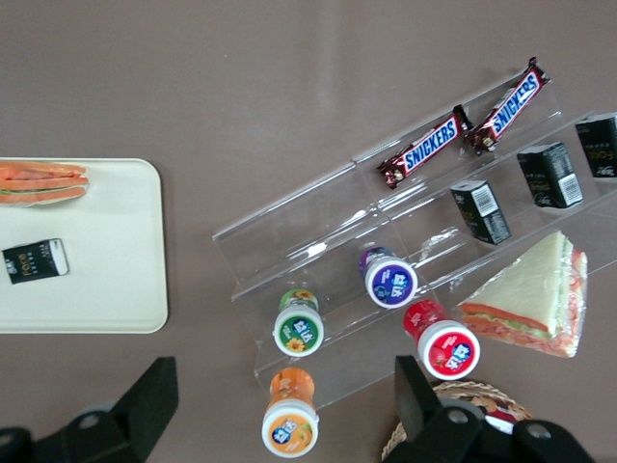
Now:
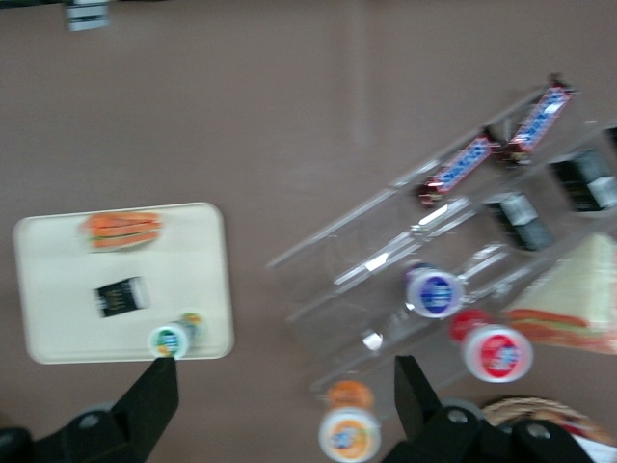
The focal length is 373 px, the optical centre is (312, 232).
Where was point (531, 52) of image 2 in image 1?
[513, 31]
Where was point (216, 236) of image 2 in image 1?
[153, 199]
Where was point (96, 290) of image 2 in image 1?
[3, 252]
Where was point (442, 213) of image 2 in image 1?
[403, 195]
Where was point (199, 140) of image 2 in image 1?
[137, 84]
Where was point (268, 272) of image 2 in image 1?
[211, 243]
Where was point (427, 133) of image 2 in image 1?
[397, 106]
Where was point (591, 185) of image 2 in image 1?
[561, 182]
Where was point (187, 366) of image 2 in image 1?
[112, 340]
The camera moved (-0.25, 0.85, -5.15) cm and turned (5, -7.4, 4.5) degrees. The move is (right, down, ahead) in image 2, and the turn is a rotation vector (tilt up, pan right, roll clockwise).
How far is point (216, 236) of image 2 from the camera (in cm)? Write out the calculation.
Match in image 1: (153, 199)
Lens distortion: small
Corrected for the turn = (153, 199) rotated by (-5, 7.4, -4.5) degrees = (207, 243)
Disparity in x = 207 − 216 = -9 px, too small to triangulate
Estimated depth ≈ 62.4 cm
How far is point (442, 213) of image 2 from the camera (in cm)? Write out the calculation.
Match in image 1: (403, 195)
Lens distortion: small
Corrected for the turn = (403, 195) rotated by (-5, 7.4, -4.5) degrees = (453, 218)
Disparity in x = 453 − 442 = 11 px
Pixels from centre = 453 − 312 = 141 px
Depth = (focal length × move right − pixels from centre × move ahead) ÷ disparity = (373 × (-0.25) − 141 × (-5.15)) ÷ 11 = (-93.25 − (-726.15)) ÷ 11 = 632.9 ÷ 11 = 57.5 cm
